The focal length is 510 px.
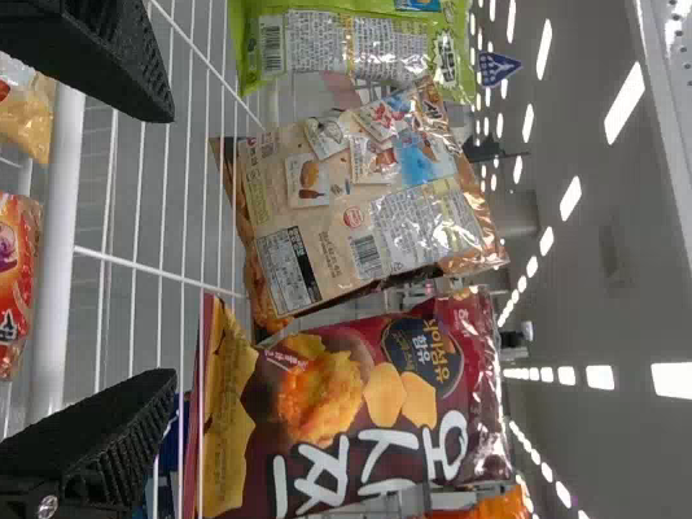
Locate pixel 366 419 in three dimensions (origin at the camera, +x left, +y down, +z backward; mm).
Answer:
(-13, 104, -334)

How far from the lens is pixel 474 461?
1.232 feet

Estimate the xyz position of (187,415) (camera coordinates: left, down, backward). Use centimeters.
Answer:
(11.5, 11.4, -38.2)

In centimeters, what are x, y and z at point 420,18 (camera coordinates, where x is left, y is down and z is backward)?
(-6.7, -21.7, -44.7)

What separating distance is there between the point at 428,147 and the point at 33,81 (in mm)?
373

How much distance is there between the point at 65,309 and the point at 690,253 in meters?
0.422

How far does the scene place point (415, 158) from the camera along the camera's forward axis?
1.281 ft

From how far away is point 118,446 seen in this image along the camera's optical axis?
4.57 inches

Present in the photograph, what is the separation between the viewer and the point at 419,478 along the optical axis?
13.56 inches

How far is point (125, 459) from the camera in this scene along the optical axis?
4.64 inches

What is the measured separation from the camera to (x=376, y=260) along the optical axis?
384 mm

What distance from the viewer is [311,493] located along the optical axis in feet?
1.023

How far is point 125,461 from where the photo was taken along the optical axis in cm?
11.8

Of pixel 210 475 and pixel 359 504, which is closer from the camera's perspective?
pixel 210 475

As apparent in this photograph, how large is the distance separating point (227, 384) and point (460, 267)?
0.197 meters

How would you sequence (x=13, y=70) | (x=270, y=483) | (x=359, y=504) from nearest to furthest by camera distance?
(x=270, y=483) → (x=359, y=504) → (x=13, y=70)

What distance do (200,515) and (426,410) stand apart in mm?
157

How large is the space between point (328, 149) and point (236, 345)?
0.154 m

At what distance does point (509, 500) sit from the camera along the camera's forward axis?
0.384 metres

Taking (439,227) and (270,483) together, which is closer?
(270,483)

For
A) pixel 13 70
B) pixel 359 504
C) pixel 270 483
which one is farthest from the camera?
pixel 13 70

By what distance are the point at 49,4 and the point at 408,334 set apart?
305 mm

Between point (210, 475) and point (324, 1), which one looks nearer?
point (210, 475)
